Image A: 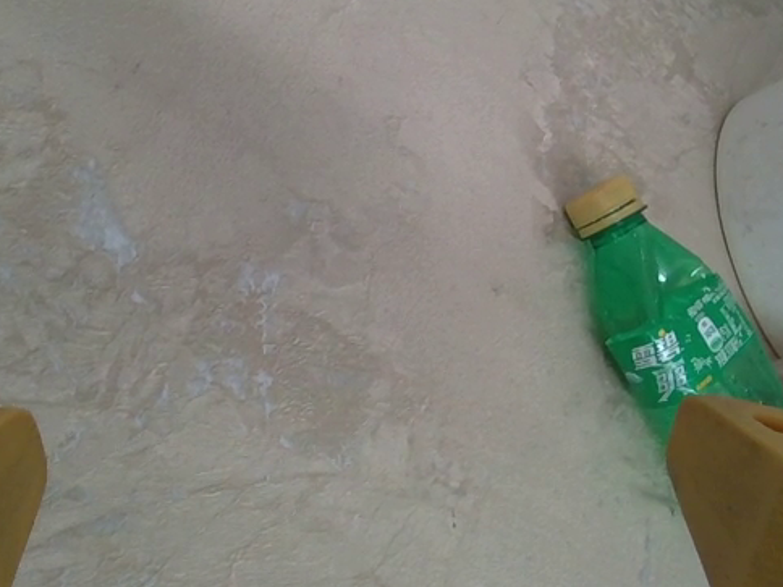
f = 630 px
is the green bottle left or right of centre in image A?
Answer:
right
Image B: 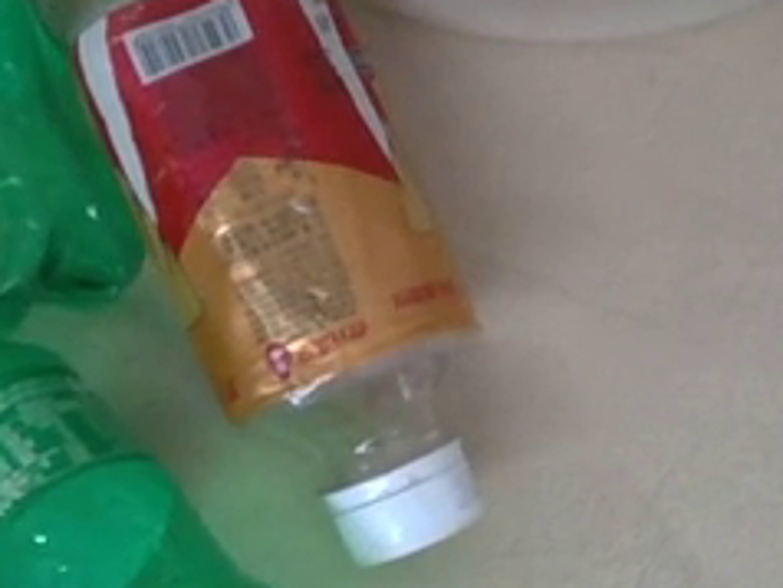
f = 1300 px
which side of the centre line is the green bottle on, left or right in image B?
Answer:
left
